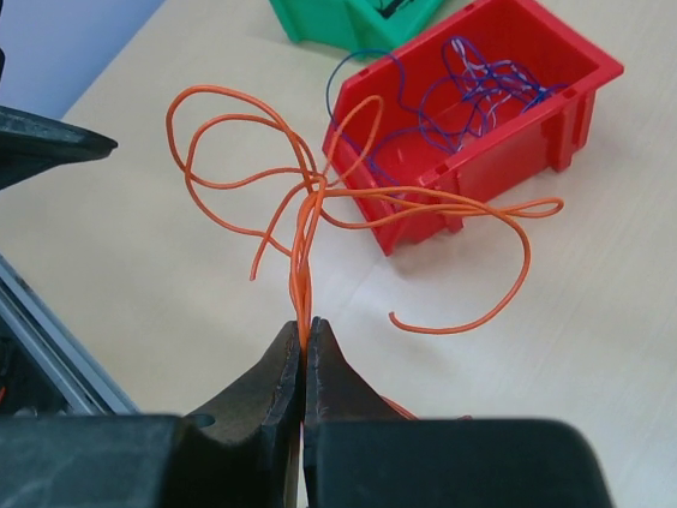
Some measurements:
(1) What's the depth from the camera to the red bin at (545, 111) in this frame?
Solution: 29.1cm
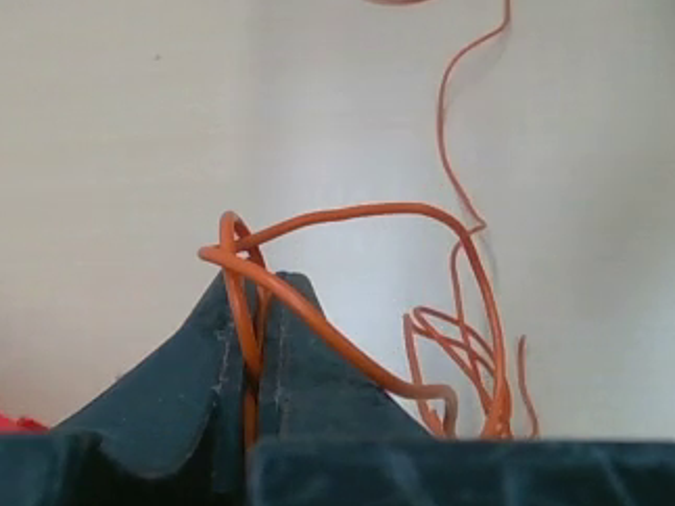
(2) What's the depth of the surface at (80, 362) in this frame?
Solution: 34.3cm
